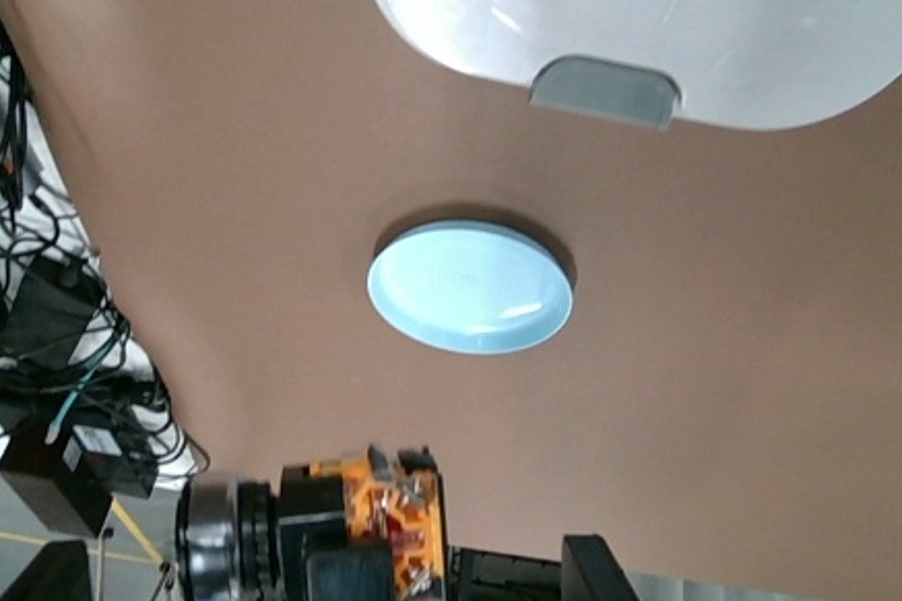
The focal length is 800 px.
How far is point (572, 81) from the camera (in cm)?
35.5
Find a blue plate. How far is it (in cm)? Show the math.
Pixel: (469, 288)
Edge pixels: (368, 288), (570, 288)
Size in the image = 570 - 368 = 202 px
Physical size: about 18.3 cm
Depth = focal length * physical size / size in the image = 800 * 18.3 / 202 = 72.5 cm
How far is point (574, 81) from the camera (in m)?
0.355
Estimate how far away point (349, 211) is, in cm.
68.8
